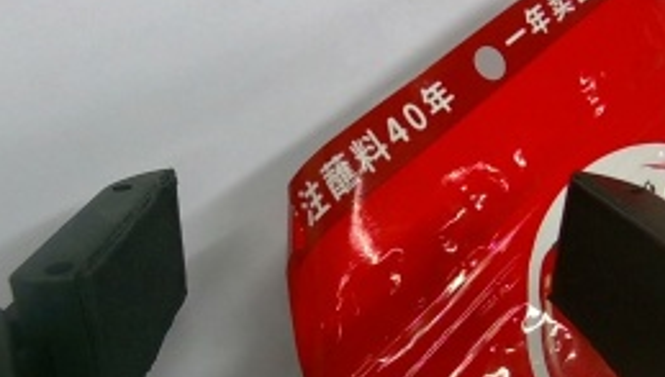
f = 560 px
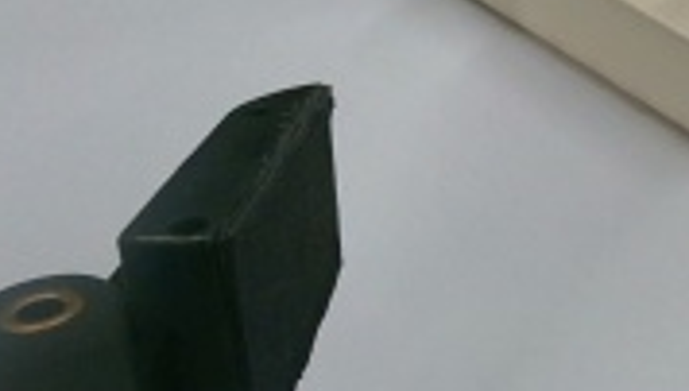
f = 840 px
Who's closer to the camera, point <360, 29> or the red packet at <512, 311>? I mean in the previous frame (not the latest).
red packet at <512, 311>
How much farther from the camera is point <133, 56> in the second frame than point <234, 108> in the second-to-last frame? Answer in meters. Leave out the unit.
0.243
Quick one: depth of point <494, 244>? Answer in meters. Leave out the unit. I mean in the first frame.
0.117
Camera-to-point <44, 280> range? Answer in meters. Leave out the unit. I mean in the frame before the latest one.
0.067
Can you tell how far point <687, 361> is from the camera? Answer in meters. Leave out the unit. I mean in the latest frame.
0.280
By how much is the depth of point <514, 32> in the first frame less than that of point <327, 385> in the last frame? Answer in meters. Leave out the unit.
0.138
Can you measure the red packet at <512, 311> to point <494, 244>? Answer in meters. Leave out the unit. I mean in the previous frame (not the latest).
0.014
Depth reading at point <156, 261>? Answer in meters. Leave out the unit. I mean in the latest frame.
0.077
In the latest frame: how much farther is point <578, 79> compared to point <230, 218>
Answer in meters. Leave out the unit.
0.307
